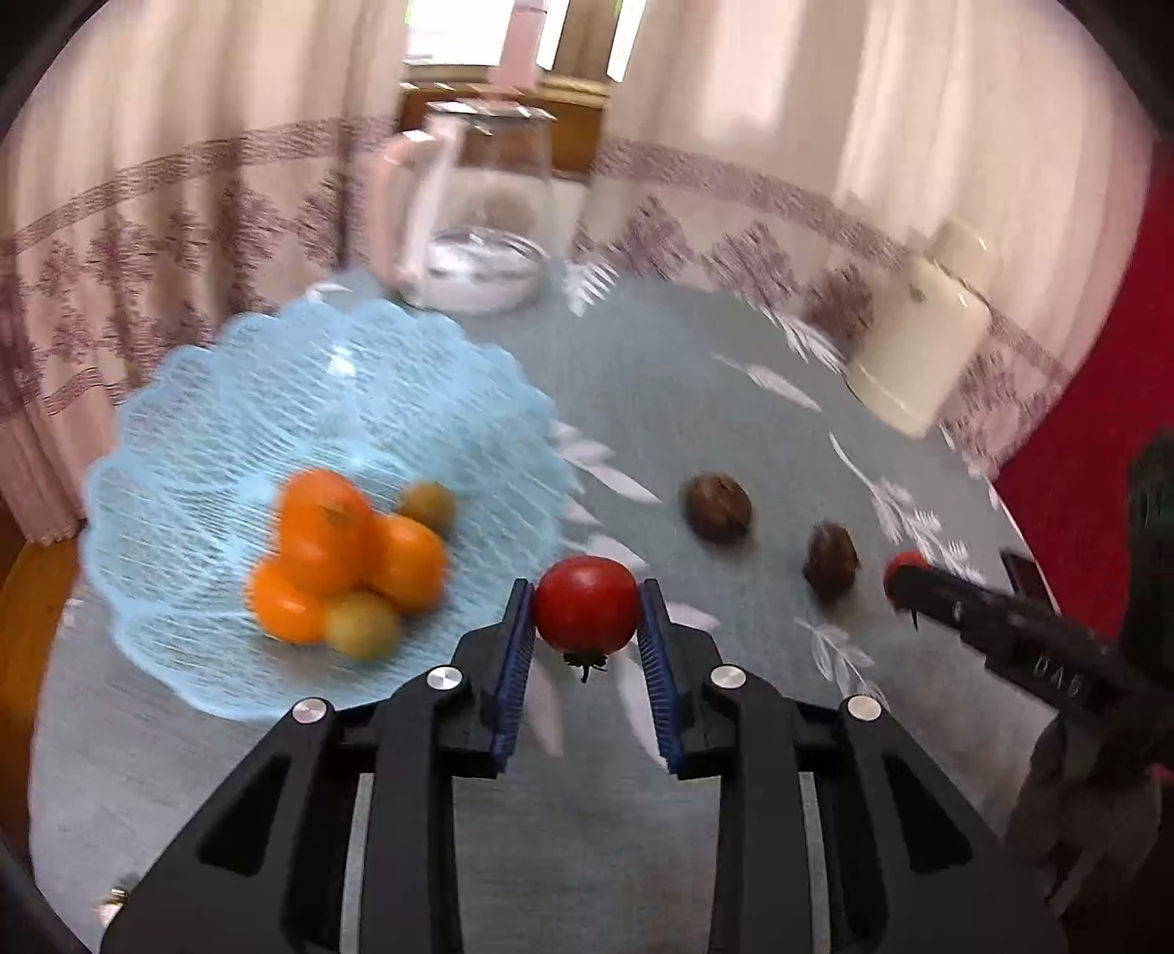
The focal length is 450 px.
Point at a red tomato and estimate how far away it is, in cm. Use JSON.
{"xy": [585, 604], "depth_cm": 10.8}
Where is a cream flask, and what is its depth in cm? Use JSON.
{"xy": [925, 353], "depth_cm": 36.1}
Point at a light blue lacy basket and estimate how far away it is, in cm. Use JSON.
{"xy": [221, 412], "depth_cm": 18.2}
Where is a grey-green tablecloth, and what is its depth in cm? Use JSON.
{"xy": [661, 397], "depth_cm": 32.8}
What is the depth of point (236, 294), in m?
0.494
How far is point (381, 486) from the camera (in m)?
0.213
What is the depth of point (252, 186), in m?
0.376
